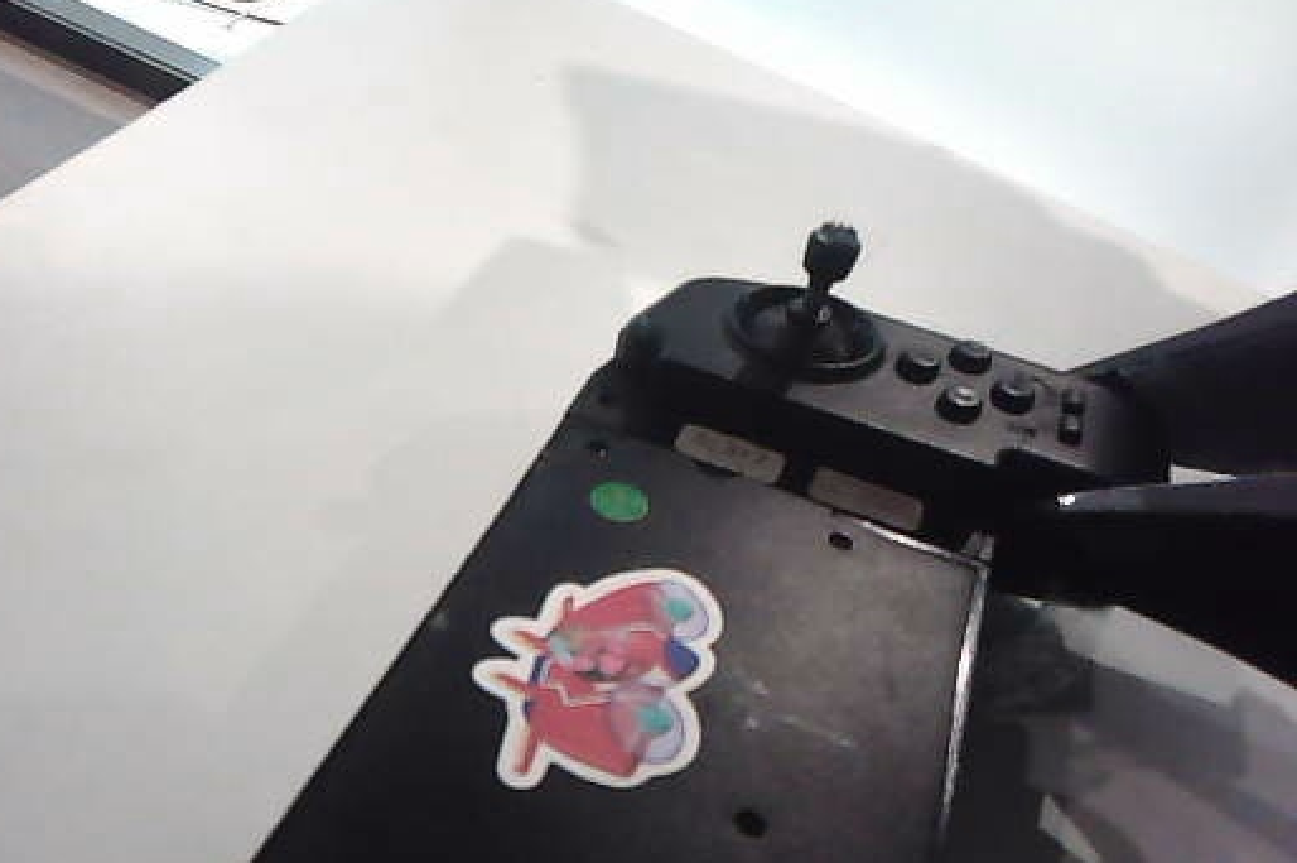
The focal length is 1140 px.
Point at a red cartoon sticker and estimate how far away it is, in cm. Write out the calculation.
Position in the image: (616, 652)
Endpoints: (478, 682), (707, 677)
Size in pixels = √((707 − 478)² + (682 − 677)²) = 229 px
Real size ≈ 3.5 cm
Depth = focal length × real size ÷ size in pixels = 1140 × 3.5 ÷ 229 = 17.4 cm
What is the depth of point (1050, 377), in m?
0.225
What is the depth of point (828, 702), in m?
0.169
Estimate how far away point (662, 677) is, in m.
0.168
